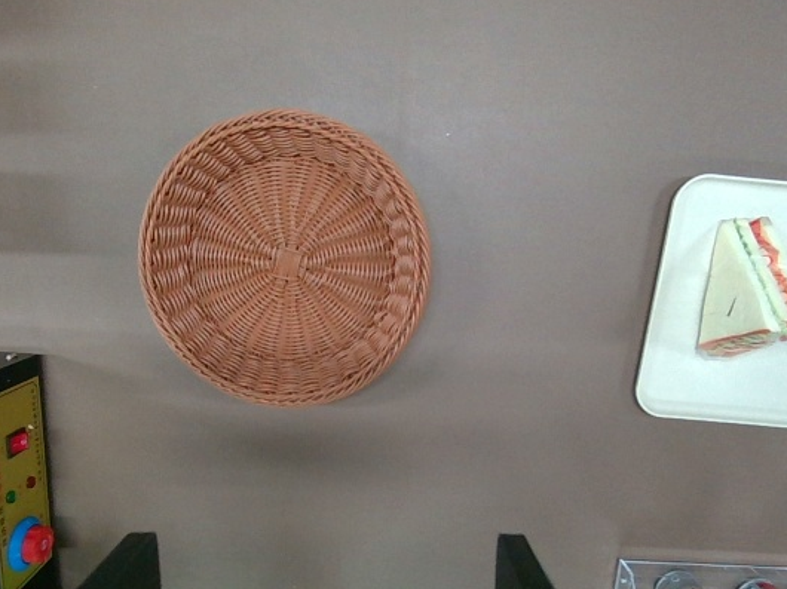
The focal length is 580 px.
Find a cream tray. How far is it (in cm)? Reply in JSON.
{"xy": [728, 389], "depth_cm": 65.0}
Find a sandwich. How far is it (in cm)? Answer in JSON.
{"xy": [746, 288], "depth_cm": 56.0}
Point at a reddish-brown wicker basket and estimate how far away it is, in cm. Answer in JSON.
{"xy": [287, 278], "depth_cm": 61.6}
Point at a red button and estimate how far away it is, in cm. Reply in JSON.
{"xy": [18, 442], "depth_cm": 61.5}
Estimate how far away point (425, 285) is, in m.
0.57
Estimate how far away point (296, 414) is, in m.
0.67
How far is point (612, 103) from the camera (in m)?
0.59
